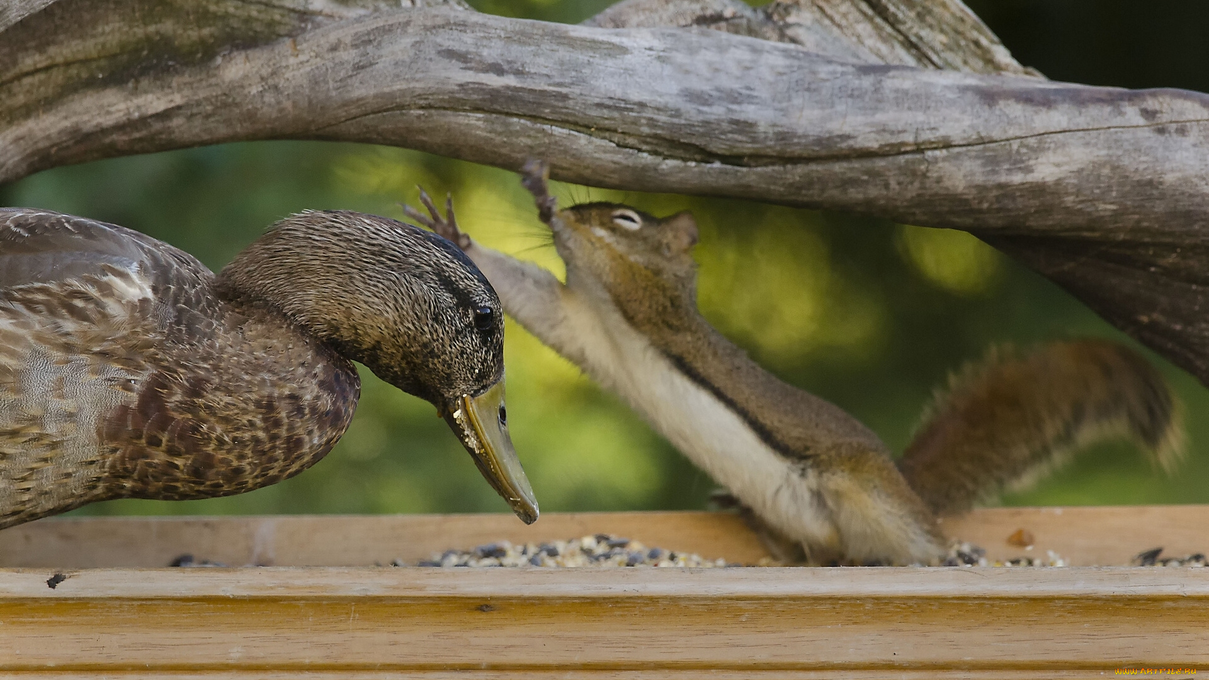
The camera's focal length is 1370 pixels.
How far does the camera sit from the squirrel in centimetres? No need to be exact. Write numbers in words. forty-seven centimetres
